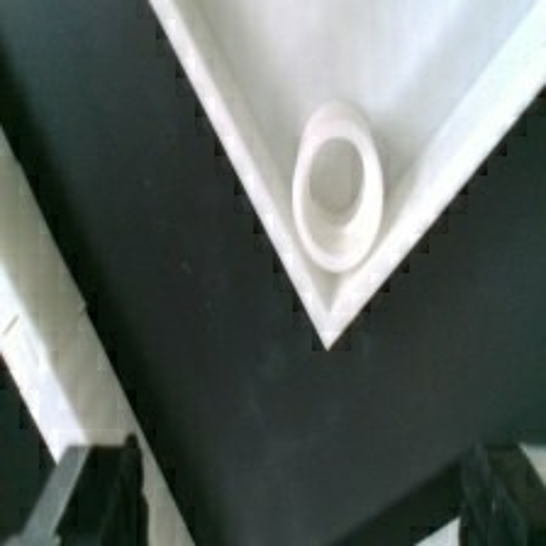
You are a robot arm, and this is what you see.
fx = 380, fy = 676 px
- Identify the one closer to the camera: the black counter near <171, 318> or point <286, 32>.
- The nearer one is point <286, 32>.
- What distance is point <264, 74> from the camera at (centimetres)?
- 15.7 centimetres from the camera.
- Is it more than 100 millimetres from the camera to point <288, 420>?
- yes
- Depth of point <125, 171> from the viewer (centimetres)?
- Its depth is about 17.6 centimetres.
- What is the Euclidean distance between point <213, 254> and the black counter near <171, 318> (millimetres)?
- About 30 millimetres.
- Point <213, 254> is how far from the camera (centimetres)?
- 17.9 centimetres, roughly.
